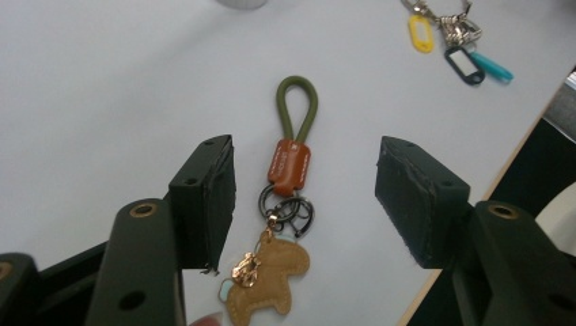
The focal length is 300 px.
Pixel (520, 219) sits 2.7in from the camera.
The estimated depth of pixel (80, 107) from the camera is 8.2in.
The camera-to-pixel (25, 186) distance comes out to 7.1in.
